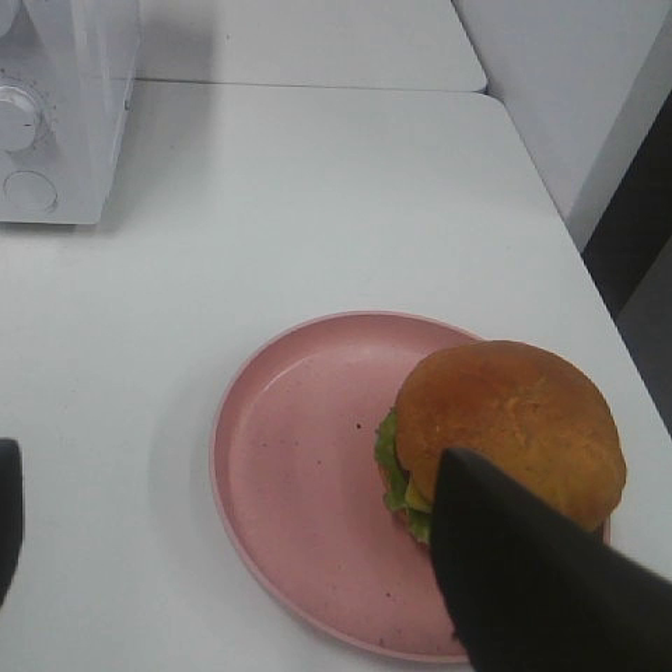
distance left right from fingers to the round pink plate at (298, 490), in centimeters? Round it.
4 centimeters to the right.
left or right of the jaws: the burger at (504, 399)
Right.
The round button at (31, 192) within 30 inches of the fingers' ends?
Yes.
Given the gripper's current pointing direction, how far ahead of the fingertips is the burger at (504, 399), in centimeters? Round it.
18 centimeters.
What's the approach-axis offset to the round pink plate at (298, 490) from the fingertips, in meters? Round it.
0.21 meters.
